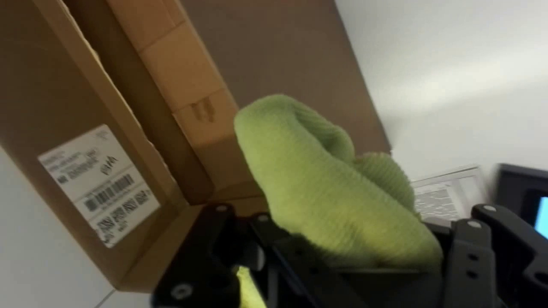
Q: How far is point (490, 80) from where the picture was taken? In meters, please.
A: 0.355 meters
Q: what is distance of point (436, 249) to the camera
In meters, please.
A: 0.100 meters
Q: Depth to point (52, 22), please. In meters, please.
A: 0.440 meters
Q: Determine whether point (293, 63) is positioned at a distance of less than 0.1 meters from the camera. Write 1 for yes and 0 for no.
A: 0
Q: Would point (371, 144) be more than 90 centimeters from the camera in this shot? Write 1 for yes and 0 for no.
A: 0
